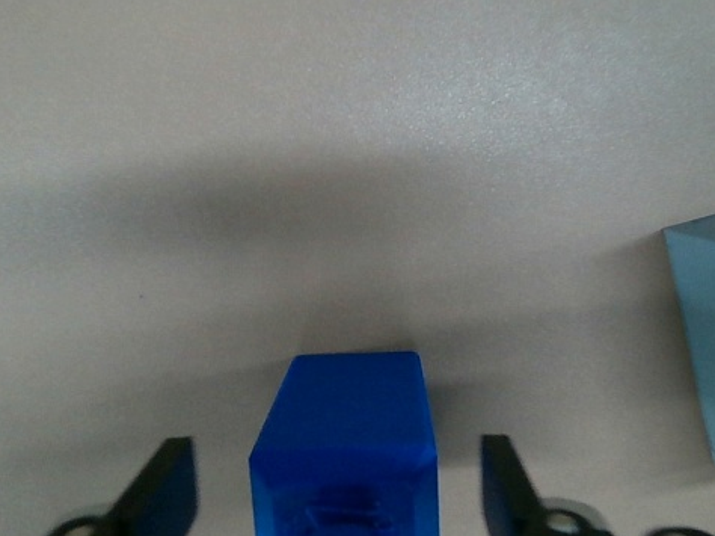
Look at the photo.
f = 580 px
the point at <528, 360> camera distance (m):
0.207
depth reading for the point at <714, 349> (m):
0.180
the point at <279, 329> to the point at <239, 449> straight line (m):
0.048
